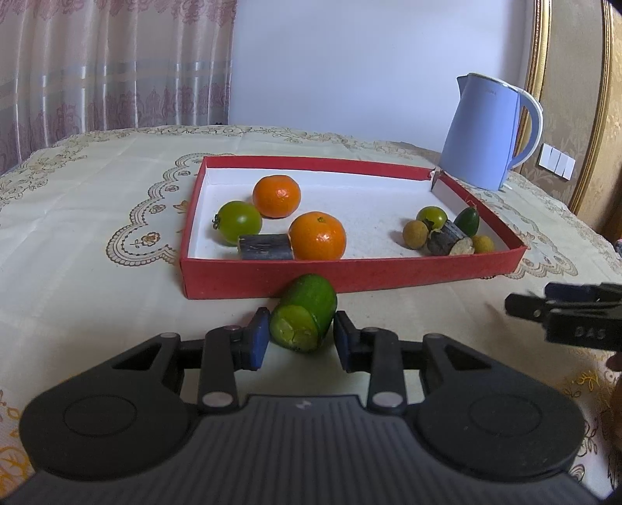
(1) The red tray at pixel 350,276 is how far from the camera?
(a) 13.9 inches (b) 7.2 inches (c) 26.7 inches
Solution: b
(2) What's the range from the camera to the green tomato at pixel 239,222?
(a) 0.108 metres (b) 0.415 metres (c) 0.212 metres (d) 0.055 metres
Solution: c
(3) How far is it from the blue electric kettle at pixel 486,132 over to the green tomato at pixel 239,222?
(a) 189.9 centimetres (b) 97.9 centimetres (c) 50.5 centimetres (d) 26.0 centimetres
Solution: c
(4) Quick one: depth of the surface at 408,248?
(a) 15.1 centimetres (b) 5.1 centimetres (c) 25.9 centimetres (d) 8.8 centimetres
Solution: c
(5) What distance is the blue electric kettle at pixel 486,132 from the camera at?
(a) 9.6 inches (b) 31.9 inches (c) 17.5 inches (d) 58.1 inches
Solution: c
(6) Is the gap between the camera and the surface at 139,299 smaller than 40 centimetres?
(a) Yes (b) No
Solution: a
